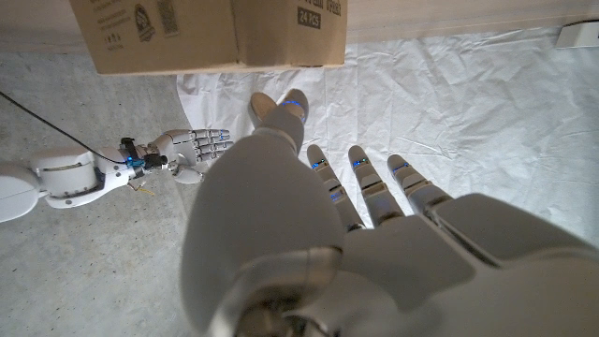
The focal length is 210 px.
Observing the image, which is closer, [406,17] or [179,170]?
[406,17]

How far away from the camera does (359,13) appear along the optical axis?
0.31 meters

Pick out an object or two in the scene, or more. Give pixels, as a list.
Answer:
- box (207,34)

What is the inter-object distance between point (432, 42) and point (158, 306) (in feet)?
5.10

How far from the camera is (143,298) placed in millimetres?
991

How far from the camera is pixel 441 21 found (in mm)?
398

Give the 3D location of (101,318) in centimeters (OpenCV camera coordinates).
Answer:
(-80.4, 52.0, 83.9)

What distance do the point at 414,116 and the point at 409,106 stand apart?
0.118 ft

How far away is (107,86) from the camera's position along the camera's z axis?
30.11 inches

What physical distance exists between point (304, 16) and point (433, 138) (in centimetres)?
73.0

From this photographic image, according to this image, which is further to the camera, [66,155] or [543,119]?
[543,119]

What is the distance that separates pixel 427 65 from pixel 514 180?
0.42m

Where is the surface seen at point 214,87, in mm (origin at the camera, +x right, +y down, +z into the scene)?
(-403, -395, 975)

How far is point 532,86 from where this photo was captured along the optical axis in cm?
56.0

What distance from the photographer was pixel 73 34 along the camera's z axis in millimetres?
375

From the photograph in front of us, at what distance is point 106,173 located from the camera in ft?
1.21

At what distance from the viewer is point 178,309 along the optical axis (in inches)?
46.38

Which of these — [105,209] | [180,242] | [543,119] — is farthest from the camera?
[180,242]
